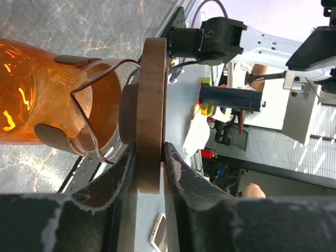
I need to know whether the wooden collar near (151, 100) is less than 2 centimeters from the hand's fingertips. Reply YES or NO.
NO
